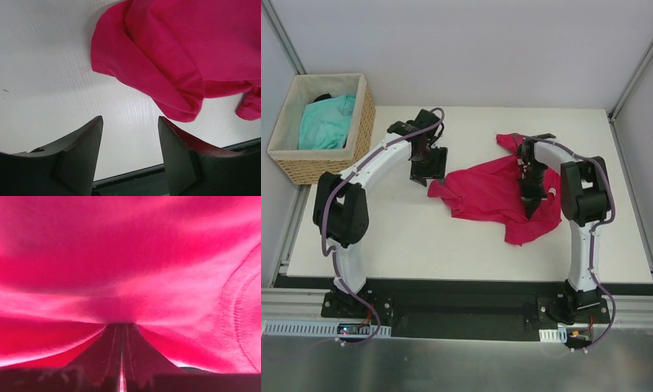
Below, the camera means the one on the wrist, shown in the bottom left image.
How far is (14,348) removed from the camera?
121mm

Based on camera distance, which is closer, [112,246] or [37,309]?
[112,246]

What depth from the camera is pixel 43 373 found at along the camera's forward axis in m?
0.033

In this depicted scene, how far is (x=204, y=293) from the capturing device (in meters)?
0.107

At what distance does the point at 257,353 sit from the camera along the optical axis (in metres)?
0.132

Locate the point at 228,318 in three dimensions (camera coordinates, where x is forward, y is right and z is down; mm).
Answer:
(118, 42, 11)

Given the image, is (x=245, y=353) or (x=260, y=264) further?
(x=245, y=353)

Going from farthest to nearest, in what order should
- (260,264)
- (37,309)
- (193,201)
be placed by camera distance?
(37,309) > (260,264) > (193,201)

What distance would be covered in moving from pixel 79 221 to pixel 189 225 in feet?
0.094

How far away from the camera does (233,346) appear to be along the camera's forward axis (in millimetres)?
134

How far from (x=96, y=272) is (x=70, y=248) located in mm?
13

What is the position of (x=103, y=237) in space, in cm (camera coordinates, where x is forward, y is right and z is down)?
(7.4, -0.8, -1.6)

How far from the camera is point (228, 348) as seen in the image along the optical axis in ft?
0.450

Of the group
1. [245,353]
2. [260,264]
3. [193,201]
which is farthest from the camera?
[245,353]

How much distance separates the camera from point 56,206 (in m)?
0.064

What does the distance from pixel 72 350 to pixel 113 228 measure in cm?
8.1

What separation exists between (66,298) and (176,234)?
0.051 meters

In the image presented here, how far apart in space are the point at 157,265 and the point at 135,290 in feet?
0.070

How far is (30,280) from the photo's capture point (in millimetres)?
88

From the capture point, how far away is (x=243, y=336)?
124mm

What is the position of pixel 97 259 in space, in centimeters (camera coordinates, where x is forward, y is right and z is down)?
(8.1, -1.0, -1.0)

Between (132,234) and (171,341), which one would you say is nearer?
(132,234)
